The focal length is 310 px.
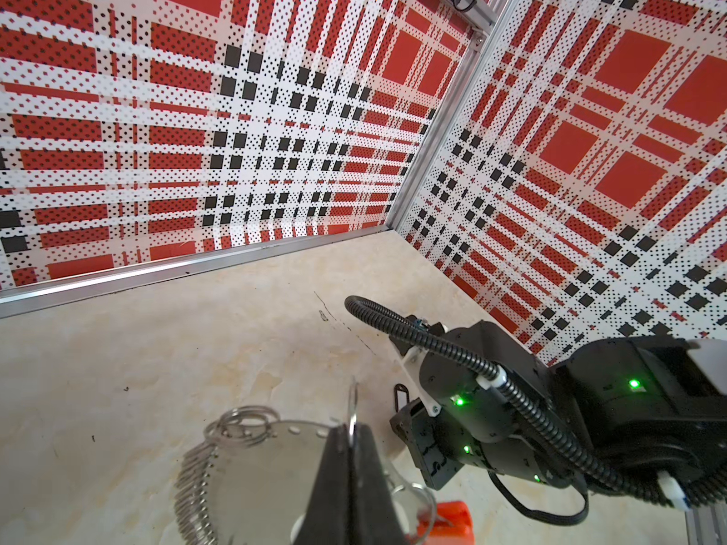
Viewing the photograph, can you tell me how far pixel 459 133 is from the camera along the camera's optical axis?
2.401 ft

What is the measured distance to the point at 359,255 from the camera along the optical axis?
2.202 ft

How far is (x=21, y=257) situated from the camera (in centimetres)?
35.0

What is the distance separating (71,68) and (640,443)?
531mm

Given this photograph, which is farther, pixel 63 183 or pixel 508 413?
pixel 63 183

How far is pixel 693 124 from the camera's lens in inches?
19.87

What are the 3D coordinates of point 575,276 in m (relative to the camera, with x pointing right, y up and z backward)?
(0.431, -0.008, -0.649)

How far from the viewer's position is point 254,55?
384mm

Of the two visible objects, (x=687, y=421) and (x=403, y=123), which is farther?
(x=403, y=123)

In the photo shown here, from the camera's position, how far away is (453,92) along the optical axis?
2.294 ft

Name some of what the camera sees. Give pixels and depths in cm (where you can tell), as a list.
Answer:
- beige table [96,377]: 30.6 cm
- keyring [232,427]

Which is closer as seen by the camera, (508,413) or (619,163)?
(508,413)

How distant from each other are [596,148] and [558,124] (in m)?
0.08

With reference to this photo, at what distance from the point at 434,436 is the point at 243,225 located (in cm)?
45.4

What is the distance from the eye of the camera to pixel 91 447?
0.27m

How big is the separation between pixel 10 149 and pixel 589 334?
0.92 metres

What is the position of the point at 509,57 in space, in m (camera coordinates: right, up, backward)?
(0.296, 0.411, -0.637)

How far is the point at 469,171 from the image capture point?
2.413 ft
